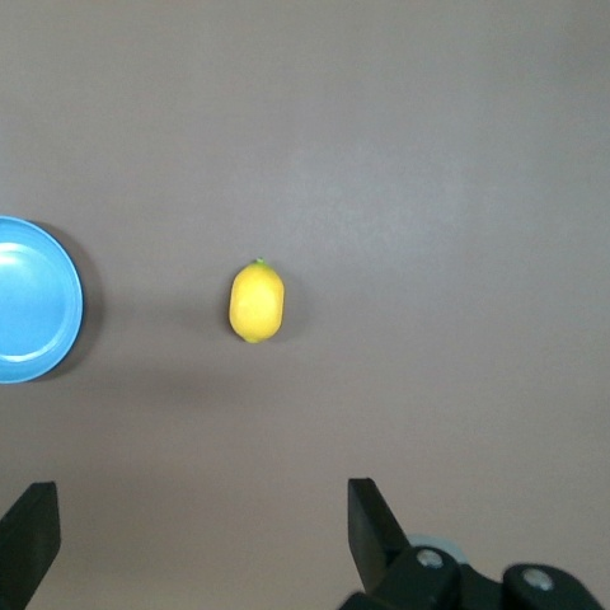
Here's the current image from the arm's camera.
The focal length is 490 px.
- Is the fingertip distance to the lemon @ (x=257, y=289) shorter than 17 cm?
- No
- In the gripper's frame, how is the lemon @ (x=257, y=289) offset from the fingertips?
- Right by 3.6 cm, up by 3.7 cm and forward by 36.1 cm
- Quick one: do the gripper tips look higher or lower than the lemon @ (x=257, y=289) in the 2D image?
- Lower
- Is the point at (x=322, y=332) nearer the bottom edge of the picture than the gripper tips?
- No
